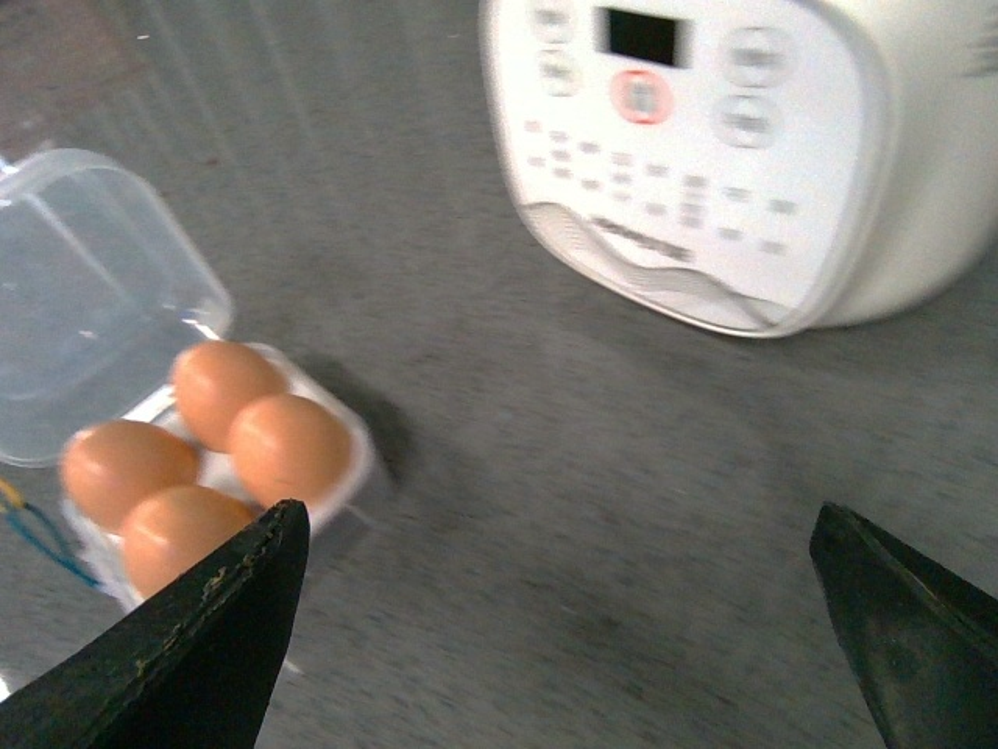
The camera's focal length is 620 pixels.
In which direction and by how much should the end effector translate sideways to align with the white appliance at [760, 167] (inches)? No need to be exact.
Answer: right 3
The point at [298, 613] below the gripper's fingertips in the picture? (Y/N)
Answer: Y
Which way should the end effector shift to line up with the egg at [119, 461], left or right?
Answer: left
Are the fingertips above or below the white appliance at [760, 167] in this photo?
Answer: below
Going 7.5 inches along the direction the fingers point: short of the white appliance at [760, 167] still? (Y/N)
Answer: N
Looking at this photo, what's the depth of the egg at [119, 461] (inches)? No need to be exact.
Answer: 9
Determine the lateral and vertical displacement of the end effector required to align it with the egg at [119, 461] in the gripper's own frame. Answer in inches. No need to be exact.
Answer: left 6, down 3
